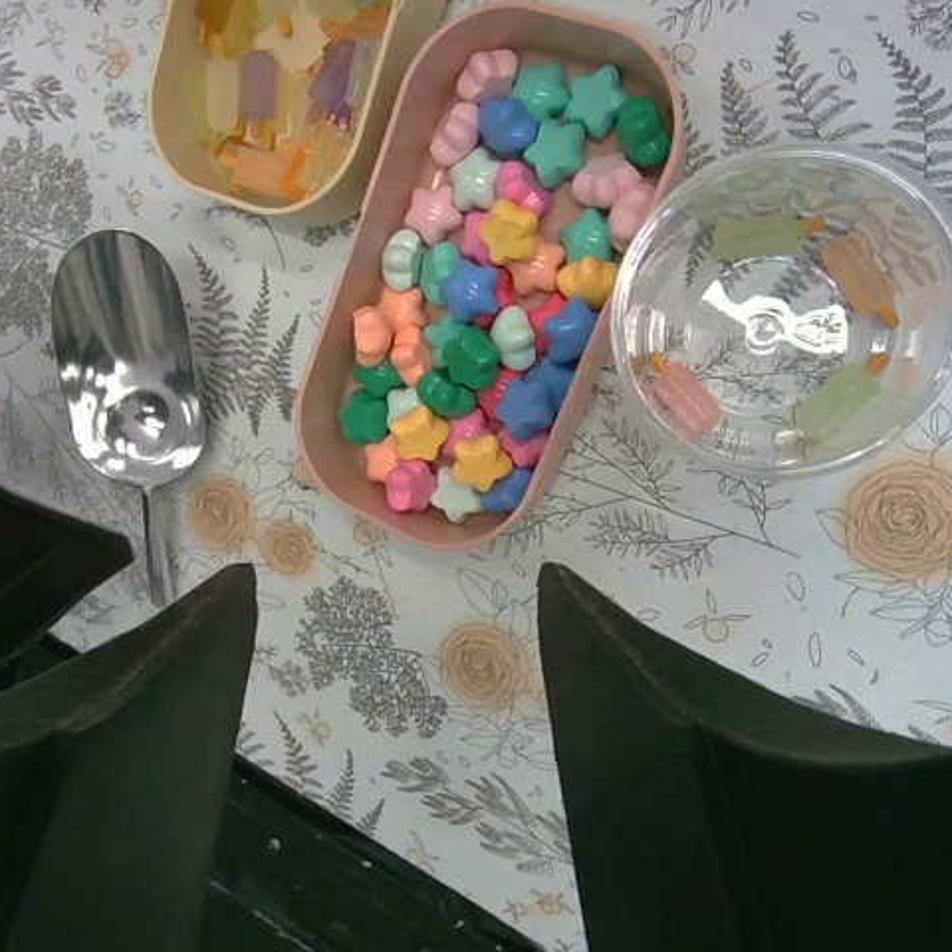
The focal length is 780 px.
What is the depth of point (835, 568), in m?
0.282
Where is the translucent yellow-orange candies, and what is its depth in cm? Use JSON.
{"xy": [278, 82], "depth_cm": 33.0}
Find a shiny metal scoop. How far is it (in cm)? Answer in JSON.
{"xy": [127, 379], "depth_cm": 37.5}
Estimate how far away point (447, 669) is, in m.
0.347
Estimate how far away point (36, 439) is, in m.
0.426
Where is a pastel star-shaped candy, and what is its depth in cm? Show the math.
Position in the image: (480, 298)
Edges: (469, 260), (469, 322)
Size in pixels = 322 - 260 = 62 px
True size ≈ 2.3 cm
Depth = focal length · true size / size in pixels = 780 · 2.3 / 62 = 28.9 cm
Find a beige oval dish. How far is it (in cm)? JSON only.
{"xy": [286, 199], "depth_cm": 32.4}
